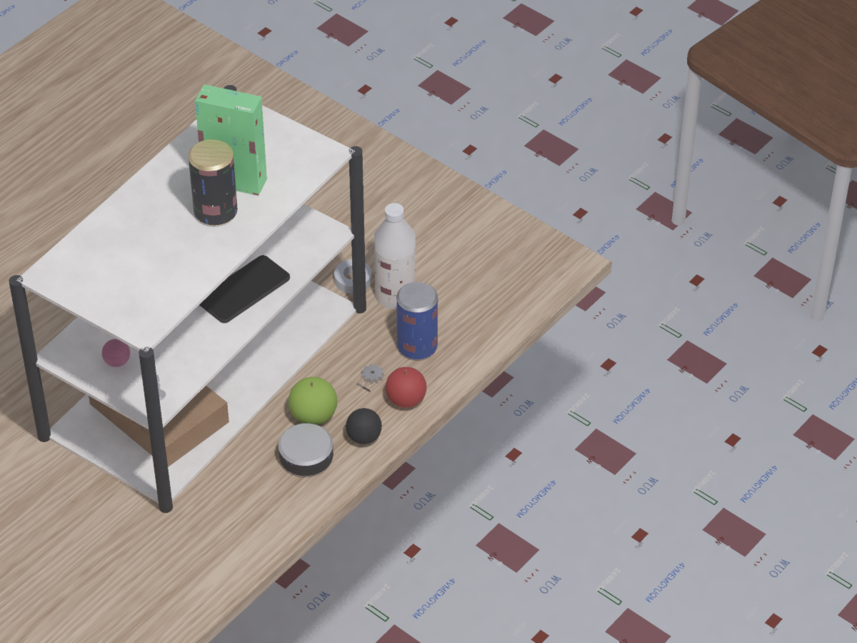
**I'm wondering whether the bottle seen at (393, 256) is less wide than 0.1 m. True or false?**
True.

**Let me check the distance from the bottle seen at (393, 256) to the ball seen at (116, 353). Roughly is fine.**
Measured point to point, the bottle seen at (393, 256) and the ball seen at (116, 353) are 0.5 m apart.

**Is the breadth of the can seen at (417, 320) smaller than 0.03 m? True or false?**
False.

